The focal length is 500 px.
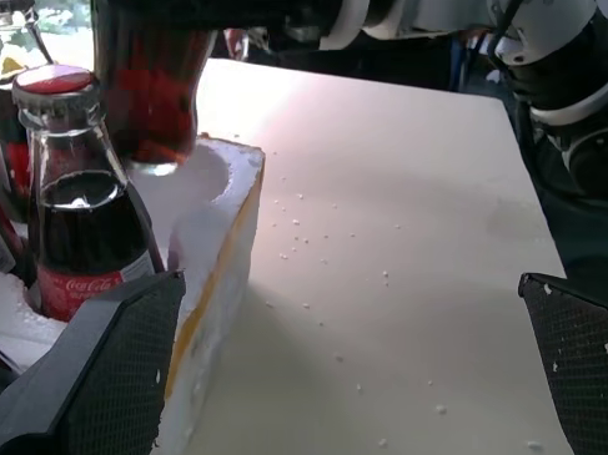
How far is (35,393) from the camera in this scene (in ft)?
0.196

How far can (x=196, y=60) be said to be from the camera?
0.223m

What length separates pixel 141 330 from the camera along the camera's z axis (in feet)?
0.262

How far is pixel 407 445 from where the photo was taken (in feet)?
0.834

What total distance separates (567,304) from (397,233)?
0.315 meters

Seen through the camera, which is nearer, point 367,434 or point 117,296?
point 117,296

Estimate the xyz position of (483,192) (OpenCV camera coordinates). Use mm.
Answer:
(168, -32, 460)

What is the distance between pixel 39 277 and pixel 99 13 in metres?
0.112

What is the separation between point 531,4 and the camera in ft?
0.841

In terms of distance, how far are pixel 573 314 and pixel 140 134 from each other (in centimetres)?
21.1

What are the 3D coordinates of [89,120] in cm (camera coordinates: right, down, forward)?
(-7.3, -3.7, 17.0)

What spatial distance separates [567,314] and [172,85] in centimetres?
19.5

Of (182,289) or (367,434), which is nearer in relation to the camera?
(182,289)

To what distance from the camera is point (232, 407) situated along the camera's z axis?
26.3cm

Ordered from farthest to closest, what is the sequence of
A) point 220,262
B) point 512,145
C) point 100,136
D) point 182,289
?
1. point 512,145
2. point 220,262
3. point 100,136
4. point 182,289

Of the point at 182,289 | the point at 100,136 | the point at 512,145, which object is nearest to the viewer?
the point at 182,289

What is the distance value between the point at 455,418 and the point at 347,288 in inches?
4.42

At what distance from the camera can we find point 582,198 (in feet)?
1.168

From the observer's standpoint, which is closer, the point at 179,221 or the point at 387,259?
the point at 179,221

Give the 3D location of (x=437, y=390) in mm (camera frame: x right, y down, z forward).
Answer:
(78, 96, 283)

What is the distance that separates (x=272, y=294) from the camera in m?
0.332

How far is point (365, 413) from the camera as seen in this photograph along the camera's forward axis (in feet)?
0.878

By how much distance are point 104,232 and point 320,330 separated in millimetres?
165
